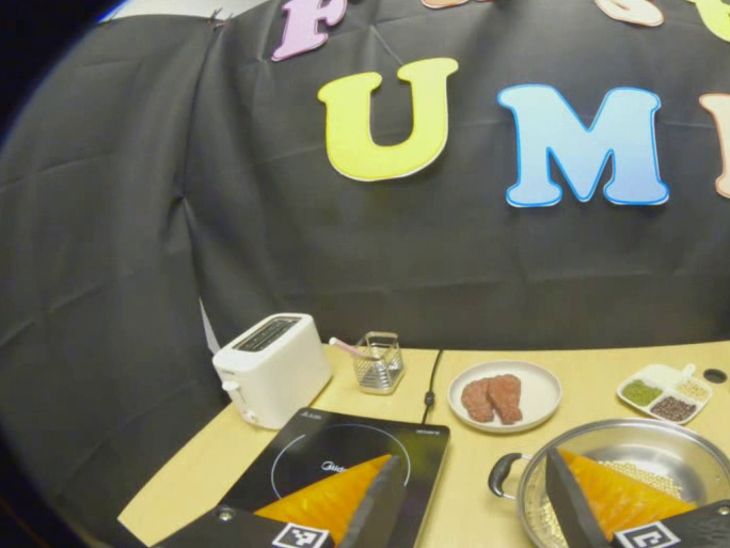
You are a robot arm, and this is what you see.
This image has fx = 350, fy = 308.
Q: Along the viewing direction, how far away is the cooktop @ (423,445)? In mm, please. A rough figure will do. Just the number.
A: 444
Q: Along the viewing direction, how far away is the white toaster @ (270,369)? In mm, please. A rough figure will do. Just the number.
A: 598
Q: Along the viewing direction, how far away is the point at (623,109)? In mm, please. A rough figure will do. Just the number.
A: 507
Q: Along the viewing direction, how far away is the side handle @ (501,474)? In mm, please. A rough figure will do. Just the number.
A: 324
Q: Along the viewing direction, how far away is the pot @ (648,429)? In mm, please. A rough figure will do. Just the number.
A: 304
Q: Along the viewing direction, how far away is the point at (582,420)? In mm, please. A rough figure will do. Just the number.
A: 452
